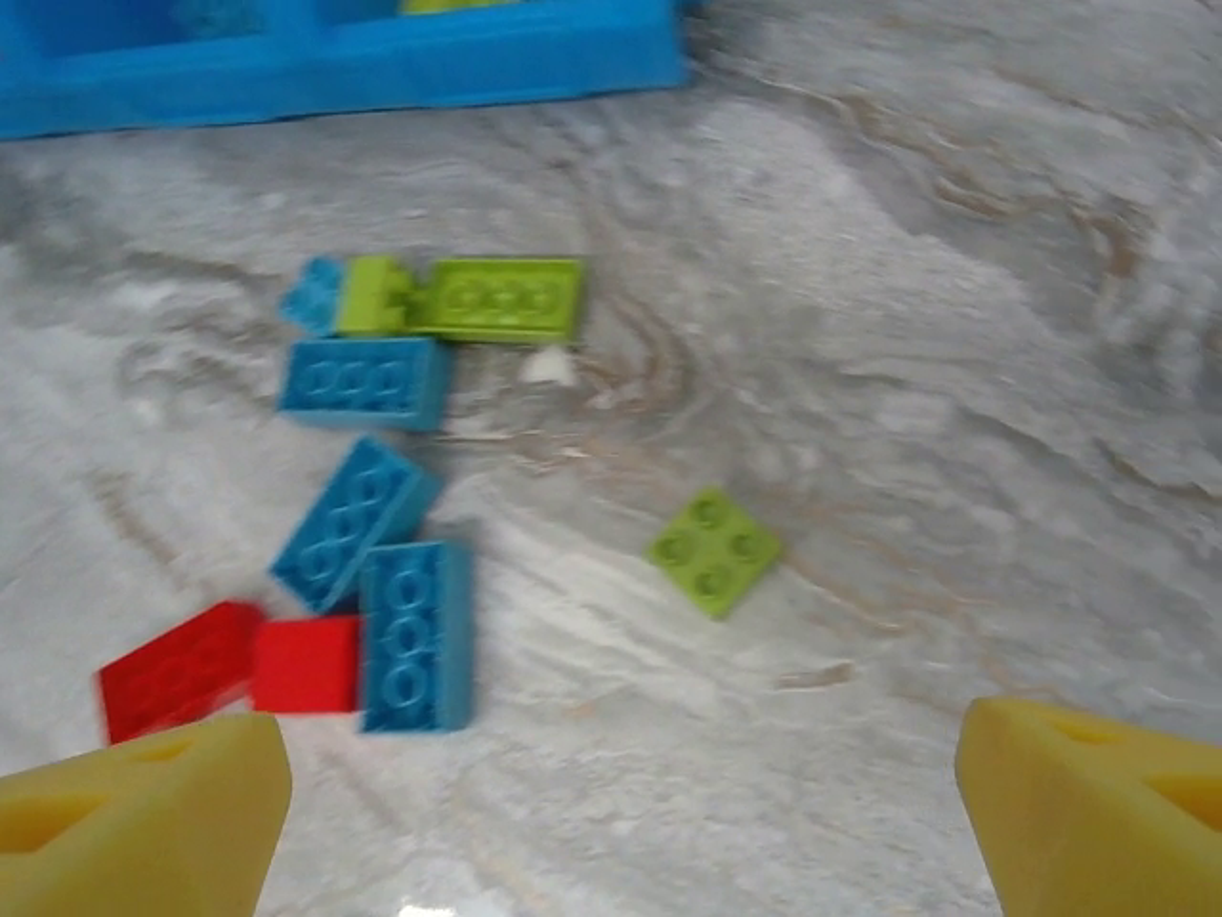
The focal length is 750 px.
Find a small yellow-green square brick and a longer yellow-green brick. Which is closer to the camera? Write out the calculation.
Small yellow-green square brick: at (716, 551), depth ≈ 23.4 cm
Longer yellow-green brick: at (501, 298), depth ≈ 29.6 cm
Comparison: 23.4 < 29.6
Closer: small yellow-green square brick
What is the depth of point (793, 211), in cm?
27.9
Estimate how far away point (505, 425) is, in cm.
28.9
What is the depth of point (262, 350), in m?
0.335
